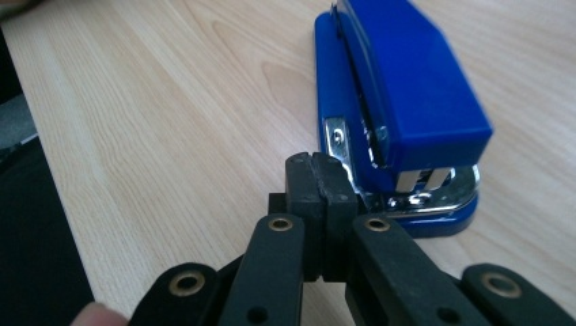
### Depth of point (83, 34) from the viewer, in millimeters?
about 216 mm

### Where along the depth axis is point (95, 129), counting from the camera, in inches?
about 6.5 in

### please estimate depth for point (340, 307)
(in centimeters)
about 10.4 cm

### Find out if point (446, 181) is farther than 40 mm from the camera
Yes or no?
yes

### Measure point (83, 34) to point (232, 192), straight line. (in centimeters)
about 18.5 cm

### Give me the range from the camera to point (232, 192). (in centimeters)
about 13.3 cm

